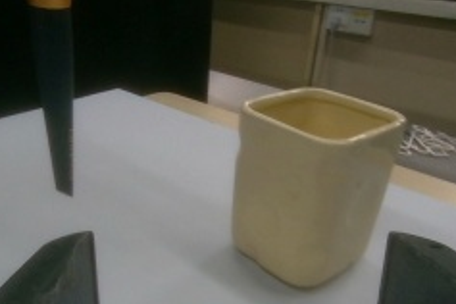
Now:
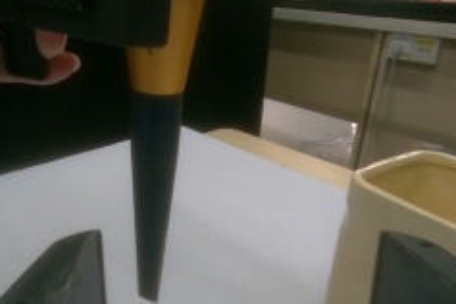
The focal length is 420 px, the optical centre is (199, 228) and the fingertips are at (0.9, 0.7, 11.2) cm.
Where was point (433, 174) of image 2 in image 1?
[317, 108]
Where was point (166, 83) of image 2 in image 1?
[50, 1]
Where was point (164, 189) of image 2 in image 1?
[66, 94]
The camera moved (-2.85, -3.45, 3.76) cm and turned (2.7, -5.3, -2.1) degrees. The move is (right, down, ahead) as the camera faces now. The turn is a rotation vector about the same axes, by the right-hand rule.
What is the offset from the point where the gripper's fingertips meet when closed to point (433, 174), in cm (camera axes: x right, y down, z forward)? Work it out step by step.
In image 1: (317, 108)
Lens distortion: small
Without the rotation = (317, 108) rotated by (-2.7, 5.3, 2.1) degrees = (363, 131)
Parallax in x = 363 - 433 = -70 px
Pixels from centre = 363 - 199 = 164 px
Depth = (focal length × move right - pixels from centre × move ahead) / parallax = (420 × (-2.85) - 164 × 3.76) / (-70) = (-1197 - 616.64) / (-70) = -1813.64 / (-70) = 25.9 cm
Right of the camera = (x - centre x) × depth / focal length = (433 - 199) × 25.9 / 420 = 14.4 cm
Down from the camera = (y - centre y) × depth / focal length = (174 - 228) × 25.9 / 420 = -3.3 cm
Offset = (right, down, depth) - fingertips = (14.4, -3.3, 25.9) - (0.9, 0.7, 11.2) = (13.5, -4.0, 14.7) cm
Would closing now pinch that exact spot? no
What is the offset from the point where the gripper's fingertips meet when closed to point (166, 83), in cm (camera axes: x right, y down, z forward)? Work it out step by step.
In image 1: (50, 1)
Lens distortion: small
Without the rotation = (50, 1) rotated by (-2.7, 5.3, 2.1) degrees = (103, 27)
Parallax in x = 103 - 166 = -63 px
Pixels from centre = 103 - 199 = -96 px
Depth = (focal length × move right - pixels from centre × move ahead) / parallax = (420 × (-2.85) - (-96) × 3.76) / (-63) = (-1197 - (-360.96)) / (-63) = -836.04 / (-63) = 13.3 cm
Right of the camera = (x - centre x) × depth / focal length = (166 - 199) × 13.3 / 420 = -1.0 cm
Down from the camera = (y - centre y) × depth / focal length = (83 - 228) × 13.3 / 420 = -4.6 cm
Offset = (right, down, depth) - fingertips = (-1.0, -4.6, 13.3) - (0.9, 0.7, 11.2) = (-1.9, -5.3, 2.1) cm
Would closing now pinch that exact spot? no
